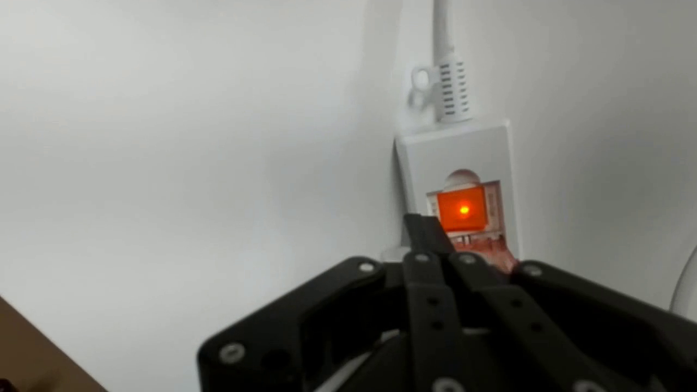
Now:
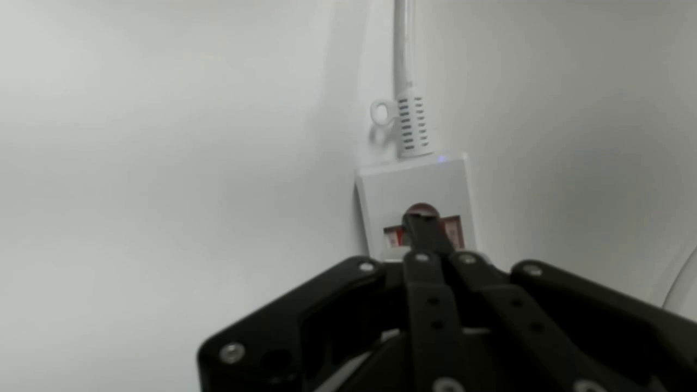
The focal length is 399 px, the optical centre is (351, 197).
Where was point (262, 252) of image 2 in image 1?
[306, 214]
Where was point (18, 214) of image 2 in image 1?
[80, 181]
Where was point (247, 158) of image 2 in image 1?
[289, 124]
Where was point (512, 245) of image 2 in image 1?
[546, 205]
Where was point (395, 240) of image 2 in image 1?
[435, 204]
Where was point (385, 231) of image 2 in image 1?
[427, 195]
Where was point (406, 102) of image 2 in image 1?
[448, 68]
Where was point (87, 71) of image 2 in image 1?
[132, 41]
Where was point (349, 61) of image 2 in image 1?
[389, 24]
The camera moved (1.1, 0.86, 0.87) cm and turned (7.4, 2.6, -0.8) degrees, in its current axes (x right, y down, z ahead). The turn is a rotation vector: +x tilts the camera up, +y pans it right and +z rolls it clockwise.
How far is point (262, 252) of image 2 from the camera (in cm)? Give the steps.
In image 1: (306, 214)
Lens distortion: small
With the camera's turn undone = (306, 214) rotated by (-7.4, -2.6, 0.8) degrees = (286, 266)
Disparity in x = 286 - 262 = 24 px
Pixels from centre = 286 - 351 = -65 px
Depth = (focal length × move right - pixels from centre × move ahead) / disparity = (399 × 1.1 - (-65) × 0.87) / 24 = (438.9 - (-56.55)) / 24 = 495.45 / 24 = 20.6 cm
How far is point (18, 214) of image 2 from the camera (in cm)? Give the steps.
In image 1: (80, 181)
Lens distortion: small
With the camera's turn undone = (80, 181) rotated by (-7.4, -2.6, 0.8) degrees = (52, 229)
Disparity in x = 52 - 18 = 34 px
Pixels from centre = 52 - 351 = -299 px
Depth = (focal length × move right - pixels from centre × move ahead) / disparity = (399 × 1.1 - (-299) × 0.87) / 34 = (438.9 - (-260.13)) / 34 = 699.03 / 34 = 20.6 cm
